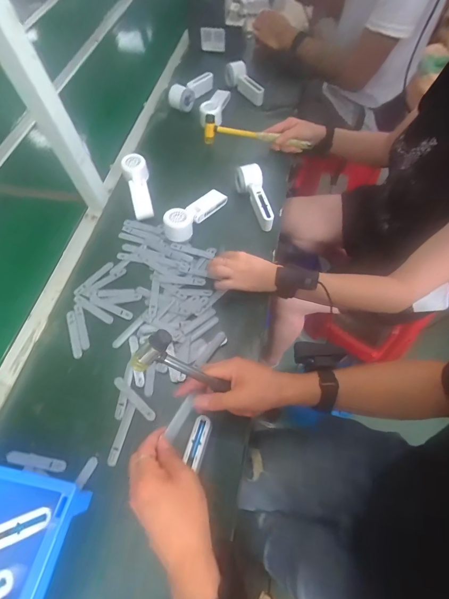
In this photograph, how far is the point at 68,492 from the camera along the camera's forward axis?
0.384 metres

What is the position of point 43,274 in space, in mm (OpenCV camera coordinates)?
(-591, -83, 1010)

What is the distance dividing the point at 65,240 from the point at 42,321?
0.498 m

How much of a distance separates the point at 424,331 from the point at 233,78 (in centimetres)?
97.6

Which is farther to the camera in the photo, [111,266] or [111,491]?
[111,266]

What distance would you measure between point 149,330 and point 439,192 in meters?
0.629

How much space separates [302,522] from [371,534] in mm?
110

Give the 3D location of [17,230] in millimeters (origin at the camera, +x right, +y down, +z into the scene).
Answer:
(-617, -207, 920)

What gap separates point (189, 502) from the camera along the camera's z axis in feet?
1.064

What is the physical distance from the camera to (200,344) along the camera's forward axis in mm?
548

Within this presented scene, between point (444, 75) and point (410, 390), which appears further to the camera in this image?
point (444, 75)

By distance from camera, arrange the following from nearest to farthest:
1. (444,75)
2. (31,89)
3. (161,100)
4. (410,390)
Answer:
(410,390) < (31,89) < (444,75) < (161,100)

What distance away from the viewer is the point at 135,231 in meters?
0.679

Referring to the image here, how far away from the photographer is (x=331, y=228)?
882 millimetres

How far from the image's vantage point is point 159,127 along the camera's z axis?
0.936m

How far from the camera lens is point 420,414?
1.461 ft

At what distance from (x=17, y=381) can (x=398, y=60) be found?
118.6cm

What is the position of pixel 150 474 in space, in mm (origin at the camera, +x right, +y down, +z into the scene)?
(-80, 190, 336)

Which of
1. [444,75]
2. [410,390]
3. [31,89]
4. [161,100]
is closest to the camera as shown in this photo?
[410,390]

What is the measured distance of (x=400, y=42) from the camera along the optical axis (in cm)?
76.4

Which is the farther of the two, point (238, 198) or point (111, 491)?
point (238, 198)

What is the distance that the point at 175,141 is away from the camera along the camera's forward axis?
0.978 m

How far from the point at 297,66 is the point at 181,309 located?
81.2 centimetres
